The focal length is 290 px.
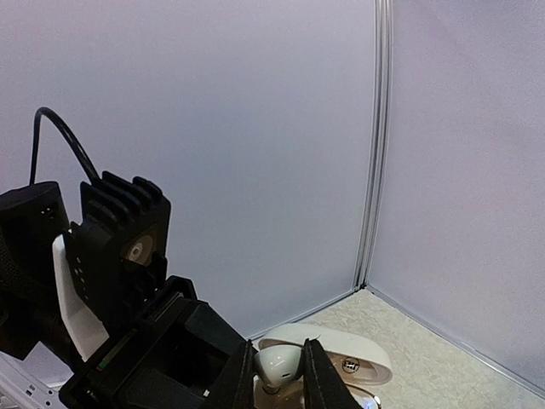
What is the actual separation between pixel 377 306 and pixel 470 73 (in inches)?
24.42

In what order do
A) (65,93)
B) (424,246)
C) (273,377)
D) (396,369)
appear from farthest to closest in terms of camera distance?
1. (424,246)
2. (396,369)
3. (65,93)
4. (273,377)

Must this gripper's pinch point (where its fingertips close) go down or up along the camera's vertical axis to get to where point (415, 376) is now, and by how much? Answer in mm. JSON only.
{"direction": "down", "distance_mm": 312}

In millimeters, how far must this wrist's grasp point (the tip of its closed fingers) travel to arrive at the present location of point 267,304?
609

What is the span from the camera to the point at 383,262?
30.45 inches

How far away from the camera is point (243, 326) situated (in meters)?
0.650

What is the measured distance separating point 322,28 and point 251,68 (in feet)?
0.663

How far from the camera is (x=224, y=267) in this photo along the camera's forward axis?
574 millimetres

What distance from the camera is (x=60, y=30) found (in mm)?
295

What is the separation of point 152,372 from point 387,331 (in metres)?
0.667

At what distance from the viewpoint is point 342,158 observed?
0.675 m

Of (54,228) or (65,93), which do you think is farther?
(65,93)

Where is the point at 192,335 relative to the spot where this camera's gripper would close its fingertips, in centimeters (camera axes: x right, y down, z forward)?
(-4.0, 1.1, 3.4)

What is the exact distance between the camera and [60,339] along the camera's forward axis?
0.421ft

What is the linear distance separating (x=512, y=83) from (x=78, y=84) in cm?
75.9

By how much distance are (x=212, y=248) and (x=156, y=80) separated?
0.321 metres

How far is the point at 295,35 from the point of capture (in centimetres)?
51.2

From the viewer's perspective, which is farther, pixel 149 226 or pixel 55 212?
pixel 55 212

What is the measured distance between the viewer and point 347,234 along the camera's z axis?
764 mm

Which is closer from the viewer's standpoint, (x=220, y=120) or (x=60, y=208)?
(x=60, y=208)

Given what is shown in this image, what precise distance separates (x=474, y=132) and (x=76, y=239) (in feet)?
2.163

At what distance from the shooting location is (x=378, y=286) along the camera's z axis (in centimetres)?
79.8

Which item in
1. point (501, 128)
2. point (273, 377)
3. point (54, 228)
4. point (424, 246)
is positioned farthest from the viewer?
point (424, 246)

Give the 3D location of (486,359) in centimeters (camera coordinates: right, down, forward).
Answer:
(50.1, 36.6, 48.6)

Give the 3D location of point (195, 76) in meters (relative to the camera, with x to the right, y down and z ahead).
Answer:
(-0.129, -0.210, 0.437)

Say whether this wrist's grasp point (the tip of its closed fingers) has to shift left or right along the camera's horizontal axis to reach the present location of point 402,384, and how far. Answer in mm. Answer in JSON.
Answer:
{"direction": "right", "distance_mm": 261}

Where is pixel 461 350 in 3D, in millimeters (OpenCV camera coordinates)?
(448, 350, 529)
